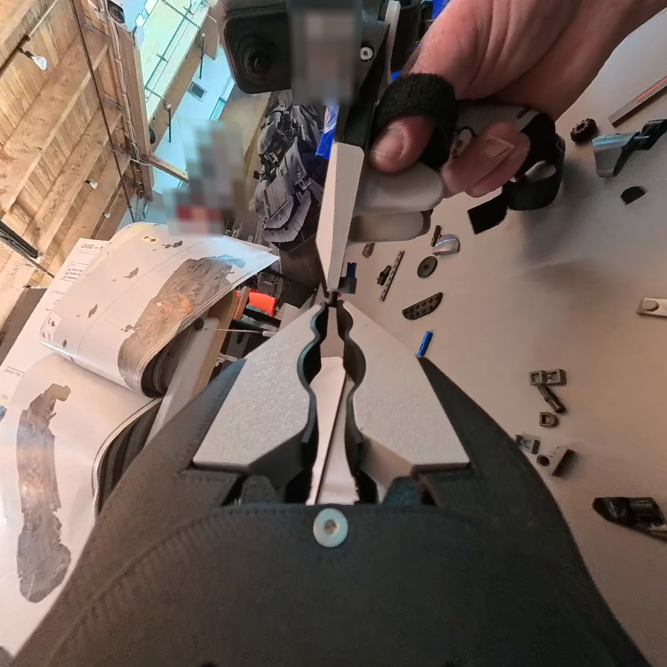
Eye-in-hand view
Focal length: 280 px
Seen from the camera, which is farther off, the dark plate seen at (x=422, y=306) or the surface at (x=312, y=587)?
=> dark plate seen at (x=422, y=306)
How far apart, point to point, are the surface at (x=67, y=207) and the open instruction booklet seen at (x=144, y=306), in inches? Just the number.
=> 248.0
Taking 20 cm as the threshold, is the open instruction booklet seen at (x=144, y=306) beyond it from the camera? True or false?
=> True.
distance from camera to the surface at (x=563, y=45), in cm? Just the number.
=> 13.1
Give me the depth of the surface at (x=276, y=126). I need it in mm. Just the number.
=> 527
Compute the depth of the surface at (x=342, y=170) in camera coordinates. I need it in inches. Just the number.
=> 5.0
